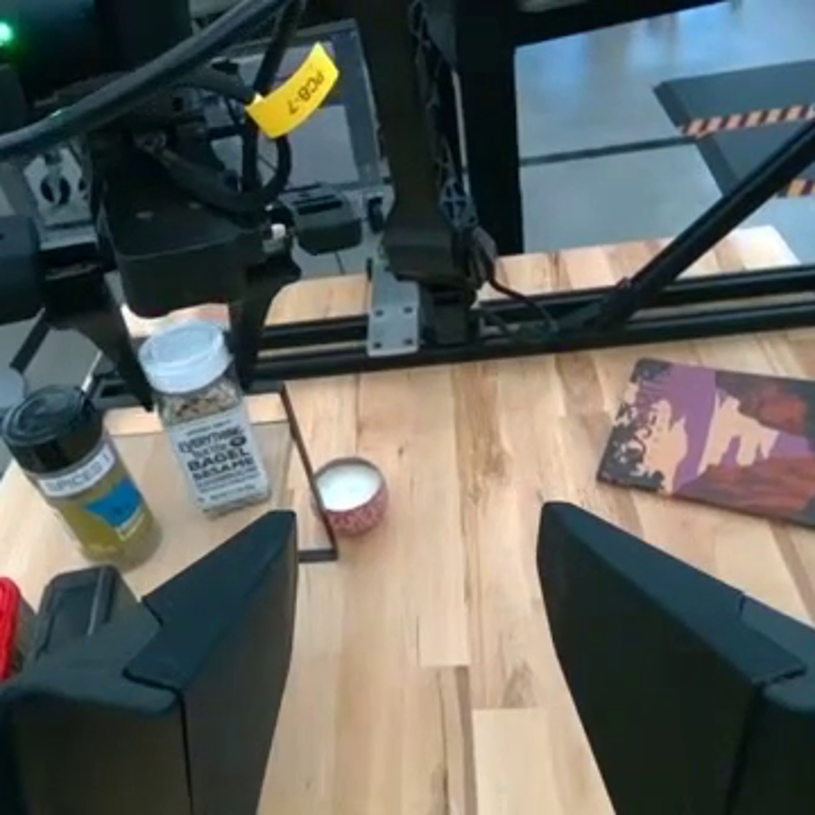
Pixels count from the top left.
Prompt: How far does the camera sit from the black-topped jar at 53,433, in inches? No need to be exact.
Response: From the lens, the black-topped jar at 53,433 is about 14 inches away.

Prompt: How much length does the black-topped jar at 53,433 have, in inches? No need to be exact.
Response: Tip to tip, the black-topped jar at 53,433 measures about 4 inches.

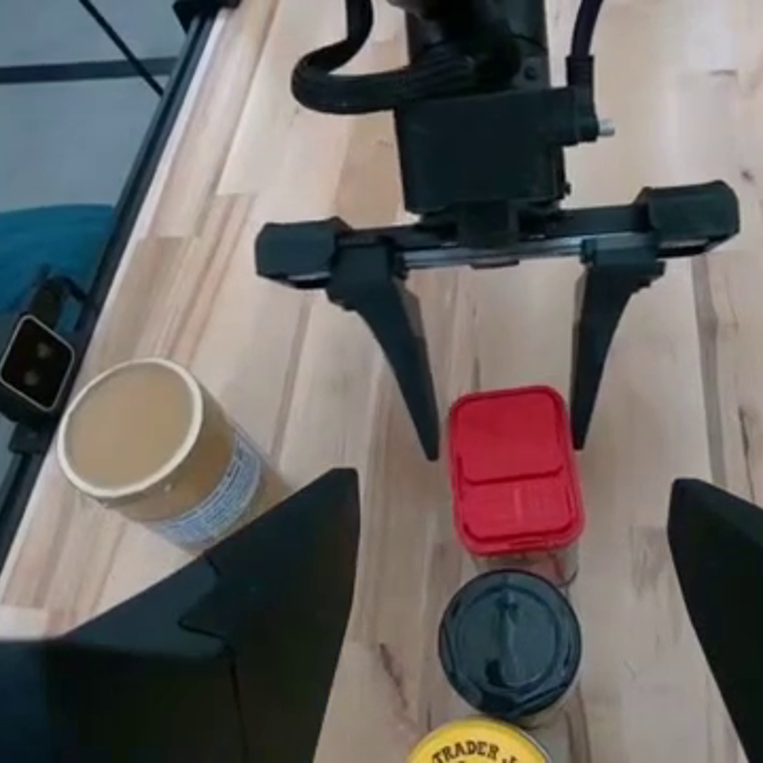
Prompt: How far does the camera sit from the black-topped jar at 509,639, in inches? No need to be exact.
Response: From the lens, the black-topped jar at 509,639 is about 8 inches away.

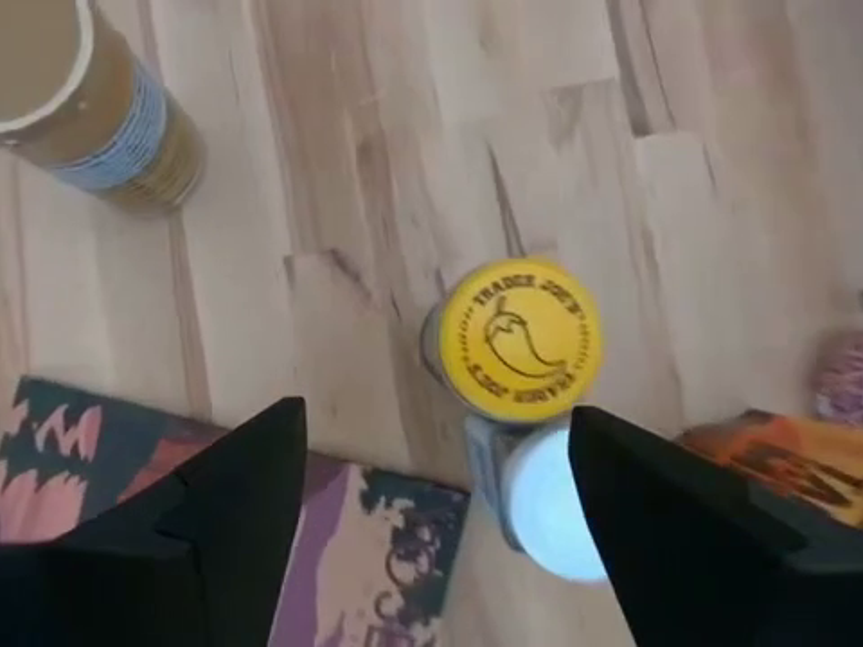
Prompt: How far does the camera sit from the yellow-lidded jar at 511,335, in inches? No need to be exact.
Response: From the lens, the yellow-lidded jar at 511,335 is about 7 inches away.

